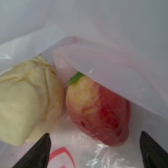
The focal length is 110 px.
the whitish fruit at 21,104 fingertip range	6.8 centimeters
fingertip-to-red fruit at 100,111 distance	2.2 centimeters
